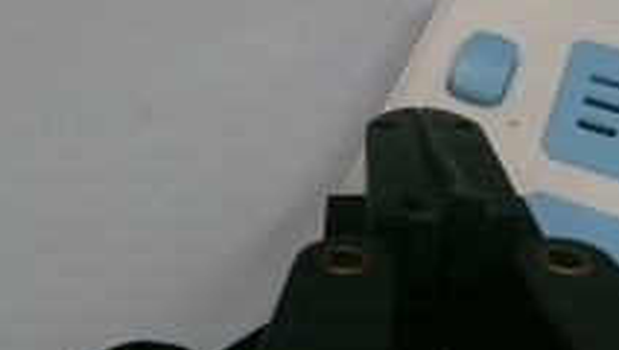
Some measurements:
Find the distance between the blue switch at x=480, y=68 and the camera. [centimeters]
13.0
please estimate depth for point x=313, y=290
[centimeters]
6.8
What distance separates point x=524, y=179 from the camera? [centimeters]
11.7
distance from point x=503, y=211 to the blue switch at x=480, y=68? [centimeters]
6.0
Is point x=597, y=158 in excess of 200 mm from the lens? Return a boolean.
false
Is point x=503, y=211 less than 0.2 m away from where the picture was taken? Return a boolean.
true
